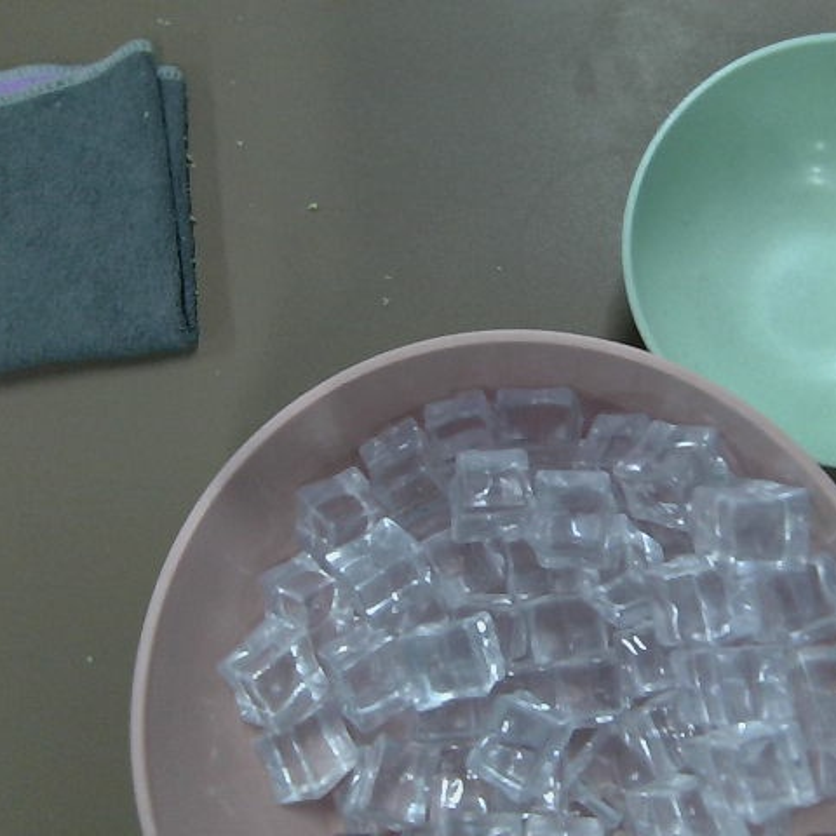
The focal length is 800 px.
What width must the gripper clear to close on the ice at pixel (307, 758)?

Approximately 2.7 cm

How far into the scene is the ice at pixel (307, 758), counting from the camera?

Approximately 24.8 cm

